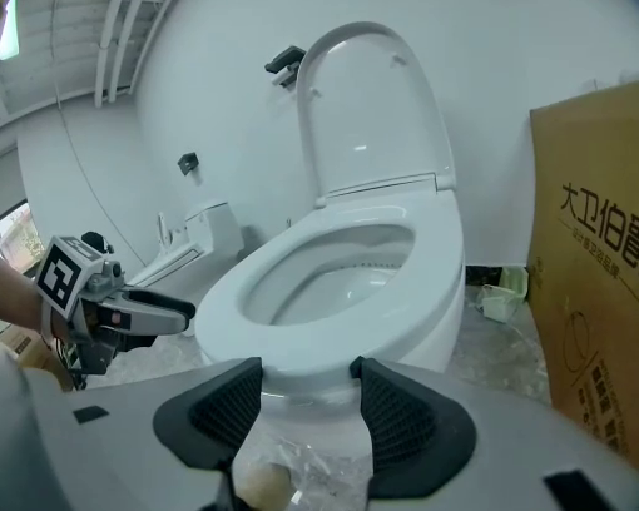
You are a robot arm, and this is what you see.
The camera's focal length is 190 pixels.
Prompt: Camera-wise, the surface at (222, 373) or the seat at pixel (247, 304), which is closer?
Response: The surface at (222, 373).

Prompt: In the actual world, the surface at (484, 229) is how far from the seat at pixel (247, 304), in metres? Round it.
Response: 0.82 metres.

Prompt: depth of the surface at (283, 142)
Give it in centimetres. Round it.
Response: 86 centimetres.

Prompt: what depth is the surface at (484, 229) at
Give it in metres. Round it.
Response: 0.60 metres.

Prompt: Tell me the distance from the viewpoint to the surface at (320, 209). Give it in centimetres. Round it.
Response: 55 centimetres.

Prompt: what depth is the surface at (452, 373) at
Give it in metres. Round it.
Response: 0.44 metres.

